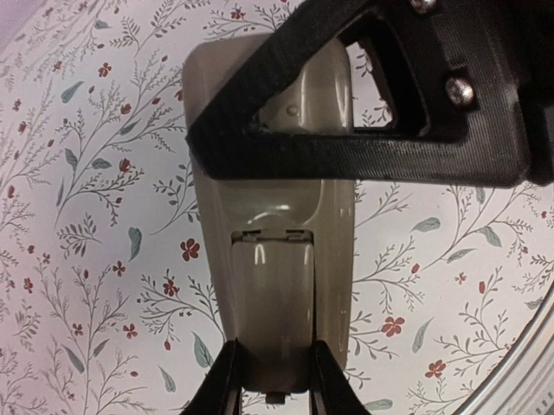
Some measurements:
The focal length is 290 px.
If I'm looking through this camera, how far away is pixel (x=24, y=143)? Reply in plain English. Maybe 0.241 m.
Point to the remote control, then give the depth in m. (x=268, y=203), 0.081 m
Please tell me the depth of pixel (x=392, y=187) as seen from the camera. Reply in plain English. Roughly 0.215 m from the viewpoint.
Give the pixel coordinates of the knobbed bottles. I can't tell, because I don't see any knobbed bottles.
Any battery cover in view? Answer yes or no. Yes
